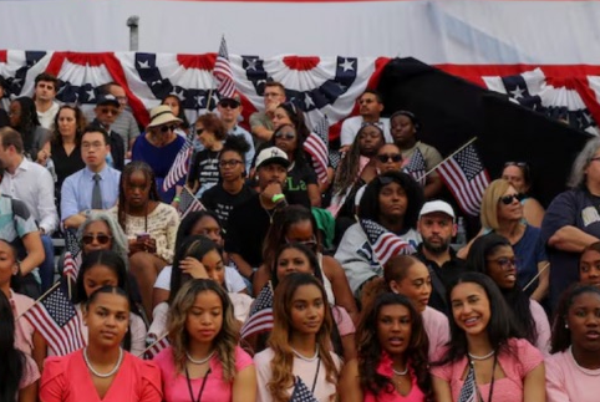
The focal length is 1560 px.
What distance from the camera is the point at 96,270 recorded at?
22.5 ft

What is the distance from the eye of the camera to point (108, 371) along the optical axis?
633cm

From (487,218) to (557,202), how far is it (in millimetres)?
675

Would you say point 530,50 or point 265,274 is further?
point 530,50

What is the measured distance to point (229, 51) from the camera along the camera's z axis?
1479cm

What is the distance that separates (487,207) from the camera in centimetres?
931

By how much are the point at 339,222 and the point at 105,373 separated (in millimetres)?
3729

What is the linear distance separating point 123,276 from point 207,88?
22.7 feet

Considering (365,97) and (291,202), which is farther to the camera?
(365,97)

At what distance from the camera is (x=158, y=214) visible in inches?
352

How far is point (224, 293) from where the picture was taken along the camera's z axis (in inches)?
258

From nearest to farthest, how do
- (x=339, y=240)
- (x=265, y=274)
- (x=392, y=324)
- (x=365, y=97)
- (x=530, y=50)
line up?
(x=392, y=324) < (x=265, y=274) < (x=339, y=240) < (x=365, y=97) < (x=530, y=50)

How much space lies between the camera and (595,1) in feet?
51.8

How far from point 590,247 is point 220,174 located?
8.47ft

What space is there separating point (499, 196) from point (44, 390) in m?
3.73

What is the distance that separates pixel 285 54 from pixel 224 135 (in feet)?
13.6

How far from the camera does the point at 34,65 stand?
44.1 ft

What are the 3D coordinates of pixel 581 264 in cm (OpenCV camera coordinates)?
(134, 30, 761)

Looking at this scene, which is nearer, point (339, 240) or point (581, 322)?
point (581, 322)

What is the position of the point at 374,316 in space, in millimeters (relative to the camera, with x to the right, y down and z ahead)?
(304, 479, 6546)

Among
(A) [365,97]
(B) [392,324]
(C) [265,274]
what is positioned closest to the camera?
(B) [392,324]

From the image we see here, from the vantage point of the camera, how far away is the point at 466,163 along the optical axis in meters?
9.73

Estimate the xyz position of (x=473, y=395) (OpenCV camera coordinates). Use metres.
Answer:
(0.70, 0.78, 6.42)
